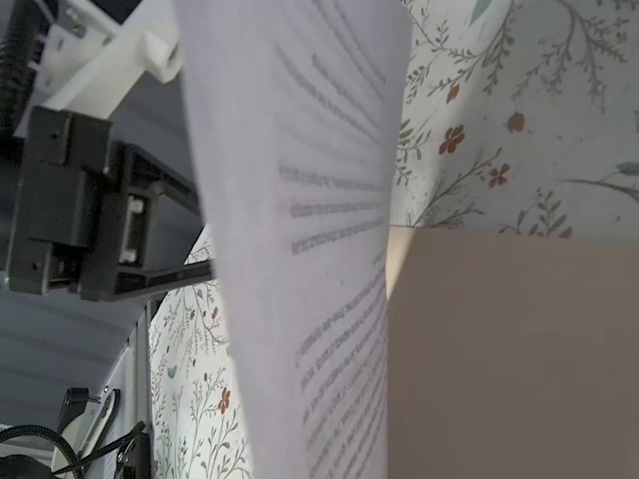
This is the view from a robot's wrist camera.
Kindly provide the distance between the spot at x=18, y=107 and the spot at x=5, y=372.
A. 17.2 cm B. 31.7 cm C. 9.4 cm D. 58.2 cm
D
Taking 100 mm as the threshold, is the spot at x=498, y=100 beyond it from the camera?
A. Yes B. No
A
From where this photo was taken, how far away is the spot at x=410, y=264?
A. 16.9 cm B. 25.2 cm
B
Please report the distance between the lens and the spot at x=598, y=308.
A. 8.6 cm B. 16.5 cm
B
